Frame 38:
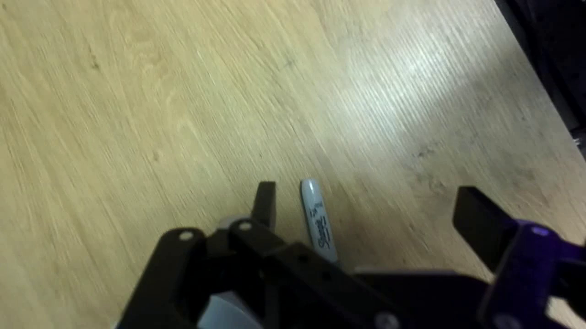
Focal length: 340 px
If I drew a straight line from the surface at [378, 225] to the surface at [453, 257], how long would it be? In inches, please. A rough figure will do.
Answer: Straight line: 3 inches.
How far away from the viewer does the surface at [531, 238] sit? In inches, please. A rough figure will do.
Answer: Close to 4 inches.
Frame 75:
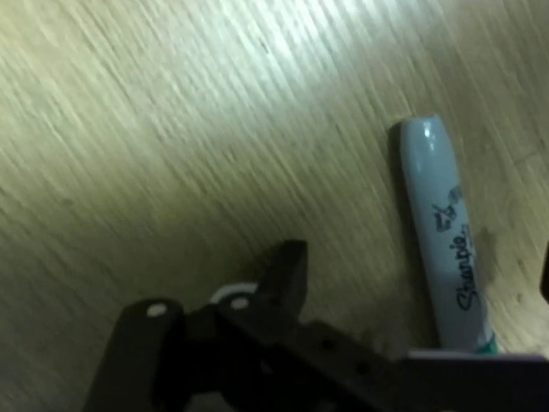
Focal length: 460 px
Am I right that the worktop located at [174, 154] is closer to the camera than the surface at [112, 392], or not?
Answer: no
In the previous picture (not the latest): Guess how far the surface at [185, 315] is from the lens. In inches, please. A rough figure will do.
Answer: It's roughly 3 inches from the lens.
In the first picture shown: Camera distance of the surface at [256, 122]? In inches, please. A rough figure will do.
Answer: It's about 14 inches away.
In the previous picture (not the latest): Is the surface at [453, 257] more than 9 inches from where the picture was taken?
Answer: yes
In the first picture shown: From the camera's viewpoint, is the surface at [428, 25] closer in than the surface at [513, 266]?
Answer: no
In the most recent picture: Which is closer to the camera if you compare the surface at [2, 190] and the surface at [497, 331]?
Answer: Looks like the surface at [2, 190].
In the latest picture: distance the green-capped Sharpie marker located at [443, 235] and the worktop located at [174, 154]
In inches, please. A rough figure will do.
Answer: About 4 inches, straight-line.
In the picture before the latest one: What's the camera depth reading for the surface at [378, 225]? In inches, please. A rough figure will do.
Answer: The depth is 13 inches.
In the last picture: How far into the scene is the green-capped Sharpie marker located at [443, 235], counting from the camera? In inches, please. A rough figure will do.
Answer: Approximately 6 inches.
